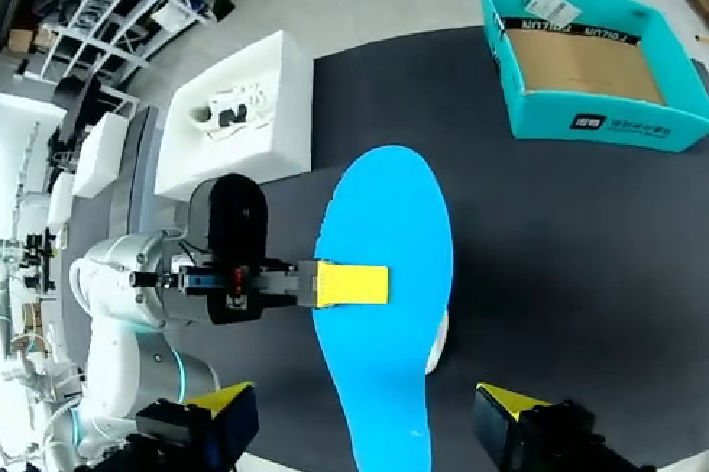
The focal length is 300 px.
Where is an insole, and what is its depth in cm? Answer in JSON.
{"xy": [388, 219], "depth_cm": 18.0}
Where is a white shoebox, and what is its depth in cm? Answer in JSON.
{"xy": [268, 149], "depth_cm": 45.9}
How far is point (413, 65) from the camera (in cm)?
51.0
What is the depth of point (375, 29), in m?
1.367
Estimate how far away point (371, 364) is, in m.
0.185
